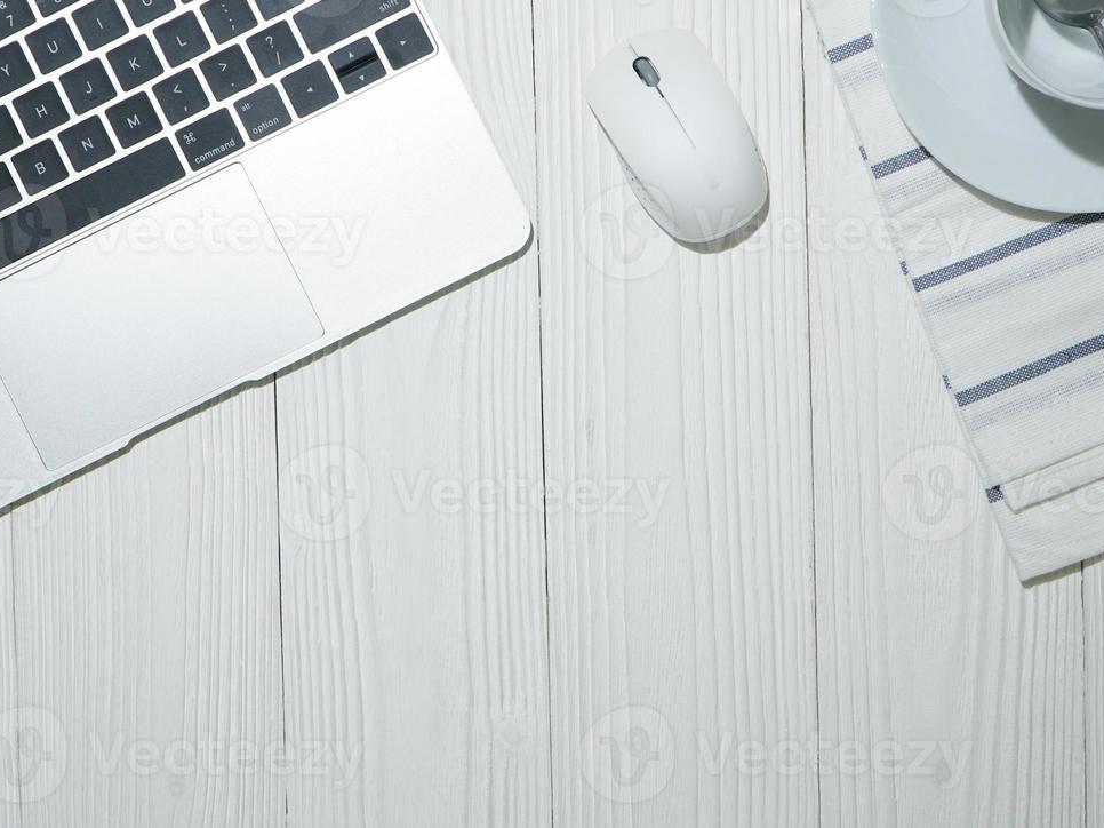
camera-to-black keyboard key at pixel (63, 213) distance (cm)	56.4
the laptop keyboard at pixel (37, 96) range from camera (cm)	56.6
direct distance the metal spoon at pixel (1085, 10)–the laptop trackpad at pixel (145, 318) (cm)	35.4
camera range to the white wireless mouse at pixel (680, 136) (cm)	53.7
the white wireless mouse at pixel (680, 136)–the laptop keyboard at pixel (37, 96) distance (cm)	23.5
